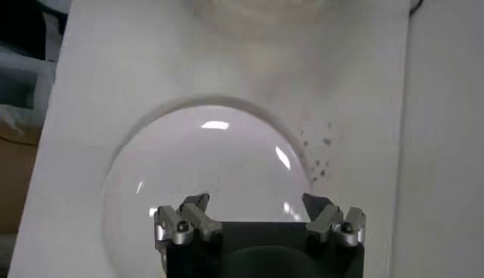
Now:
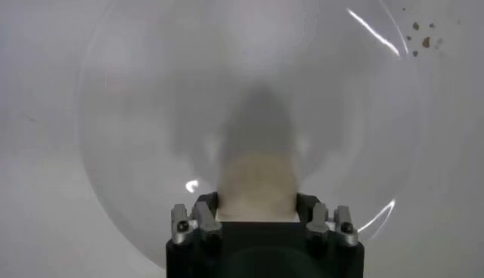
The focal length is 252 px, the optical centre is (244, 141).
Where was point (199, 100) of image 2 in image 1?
[178, 192]
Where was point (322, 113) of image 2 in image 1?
[254, 210]
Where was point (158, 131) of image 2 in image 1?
[148, 208]
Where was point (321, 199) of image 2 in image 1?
hidden
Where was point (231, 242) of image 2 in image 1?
on the gripper
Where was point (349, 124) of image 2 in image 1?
[269, 218]
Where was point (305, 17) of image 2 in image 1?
[251, 152]
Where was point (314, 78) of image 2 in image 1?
[252, 188]
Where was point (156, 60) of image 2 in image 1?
[156, 165]
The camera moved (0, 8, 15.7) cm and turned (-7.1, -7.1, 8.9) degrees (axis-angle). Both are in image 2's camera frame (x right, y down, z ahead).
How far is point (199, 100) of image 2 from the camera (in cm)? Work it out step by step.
In image 1: (178, 192)
Lens distortion: small
Corrected for the turn = (178, 192) rotated by (7.1, 7.1, -8.9) degrees = (217, 166)
Shift in y = 166 - 100 = 66 px
Pixels from centre = 166 - 141 = 25 px
Depth = (focal length * move down - pixels from centre * move ahead) / shift = (252 * 8 - 25 * 15.7) / 66 = (2016 - 392.5) / 66 = 1623.5 / 66 = 24.6 cm
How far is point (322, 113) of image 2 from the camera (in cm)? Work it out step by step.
In image 1: (254, 210)
Lens distortion: small
Corrected for the turn = (254, 210) rotated by (7.1, 7.1, -8.9) degrees = (293, 173)
Shift in y = 173 - 113 = 60 px
Pixels from centre = 173 - 141 = 32 px
Depth = (focal length * move down - pixels from centre * move ahead) / shift = (252 * 8 - 32 * 15.7) / 60 = (2016 - 502.4) / 60 = 1513.6 / 60 = 25.2 cm
